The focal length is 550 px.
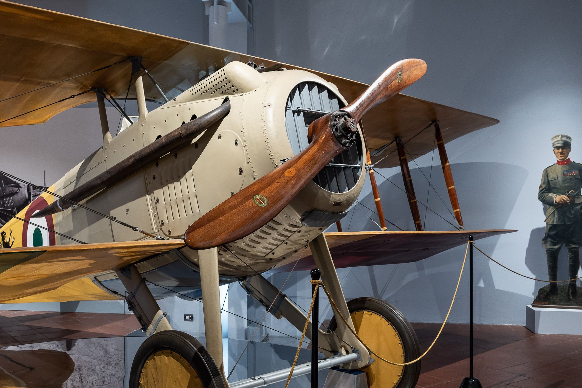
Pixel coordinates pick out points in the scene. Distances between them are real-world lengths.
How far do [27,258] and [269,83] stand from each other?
1608mm

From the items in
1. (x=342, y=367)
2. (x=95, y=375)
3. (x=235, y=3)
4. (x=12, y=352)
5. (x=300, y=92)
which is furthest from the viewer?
(x=235, y=3)

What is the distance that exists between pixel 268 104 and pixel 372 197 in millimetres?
5720

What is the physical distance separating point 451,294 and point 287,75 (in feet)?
20.4

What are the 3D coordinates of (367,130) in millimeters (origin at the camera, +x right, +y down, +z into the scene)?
(838, -692, 6228)

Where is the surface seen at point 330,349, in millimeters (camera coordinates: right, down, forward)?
(287, 1148, 4070)

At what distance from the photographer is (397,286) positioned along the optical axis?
28.2 feet

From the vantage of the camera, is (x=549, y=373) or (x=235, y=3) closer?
(x=549, y=373)

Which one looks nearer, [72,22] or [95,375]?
[72,22]

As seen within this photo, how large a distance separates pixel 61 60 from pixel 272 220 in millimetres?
1958

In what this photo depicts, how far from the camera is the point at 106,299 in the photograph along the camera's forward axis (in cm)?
520

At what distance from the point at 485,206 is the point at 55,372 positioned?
255 inches

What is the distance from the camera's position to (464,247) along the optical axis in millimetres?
8270

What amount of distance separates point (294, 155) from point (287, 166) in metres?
0.25

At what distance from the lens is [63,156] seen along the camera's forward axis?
8554mm

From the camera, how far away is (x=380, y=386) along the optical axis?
13.6 ft

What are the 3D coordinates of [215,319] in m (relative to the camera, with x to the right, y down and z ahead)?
(-0.44, 0.74, 3.19)

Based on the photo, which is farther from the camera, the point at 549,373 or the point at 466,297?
the point at 466,297

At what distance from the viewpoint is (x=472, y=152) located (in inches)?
342

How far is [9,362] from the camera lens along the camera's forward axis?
5.19 meters

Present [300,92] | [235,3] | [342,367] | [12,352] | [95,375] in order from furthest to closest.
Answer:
[235,3] → [12,352] → [95,375] → [342,367] → [300,92]

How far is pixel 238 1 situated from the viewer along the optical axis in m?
8.01

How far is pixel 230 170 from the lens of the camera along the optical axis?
3162mm
